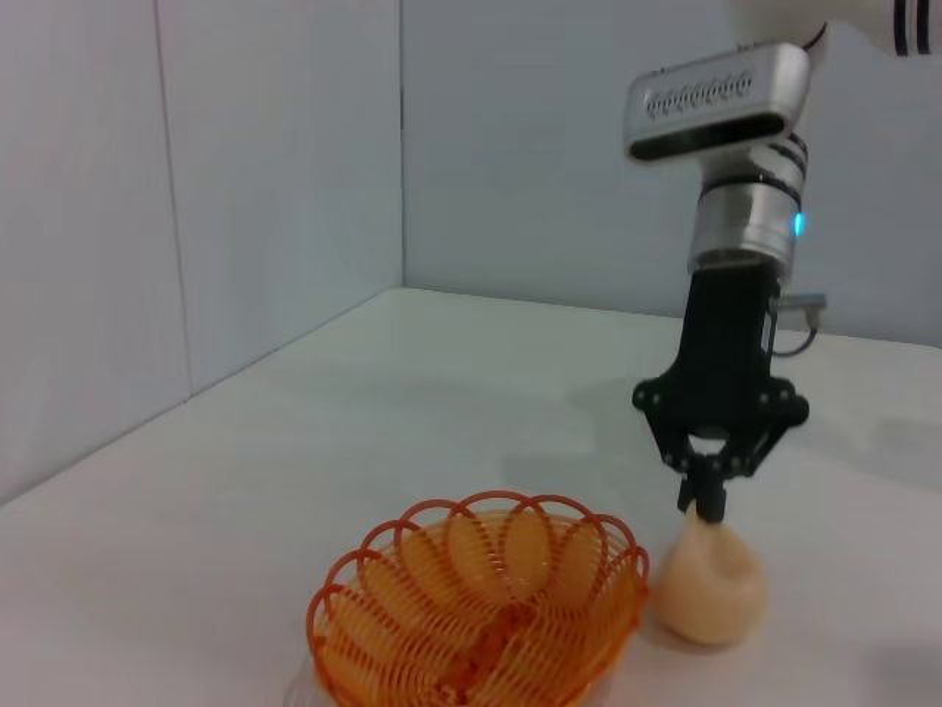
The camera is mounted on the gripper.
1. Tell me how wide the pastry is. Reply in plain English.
Width-wise, the pastry comes in at 0.053 meters.
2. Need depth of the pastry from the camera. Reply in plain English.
The depth of the pastry is 0.423 meters.
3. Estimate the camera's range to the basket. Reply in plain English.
The range from the camera to the basket is 0.431 meters.
